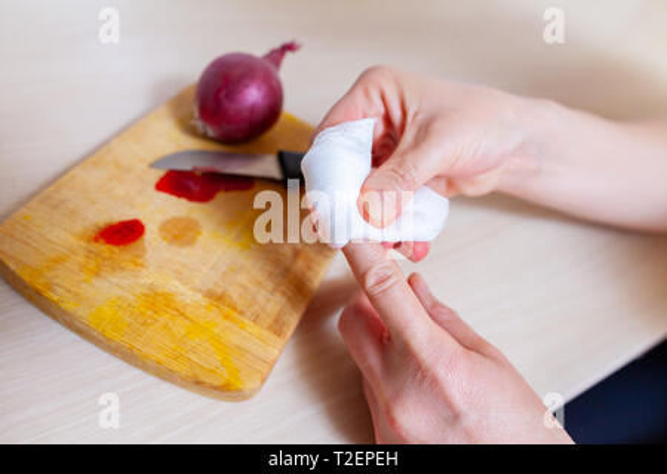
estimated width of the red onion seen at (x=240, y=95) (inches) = 2.5
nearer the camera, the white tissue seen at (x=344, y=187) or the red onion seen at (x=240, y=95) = white tissue
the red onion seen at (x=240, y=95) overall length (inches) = 3.7
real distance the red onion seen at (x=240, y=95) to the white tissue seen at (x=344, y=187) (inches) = 6.2
